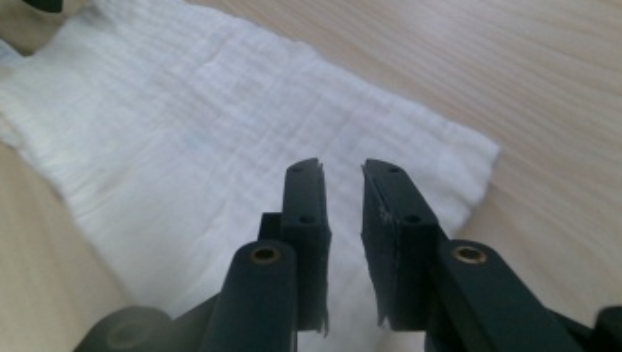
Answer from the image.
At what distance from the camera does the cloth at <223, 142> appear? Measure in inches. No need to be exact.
8

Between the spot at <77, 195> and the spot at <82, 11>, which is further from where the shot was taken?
spot at <82, 11>

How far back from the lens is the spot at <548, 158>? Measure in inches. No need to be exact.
7

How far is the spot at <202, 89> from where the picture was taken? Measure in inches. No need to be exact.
9

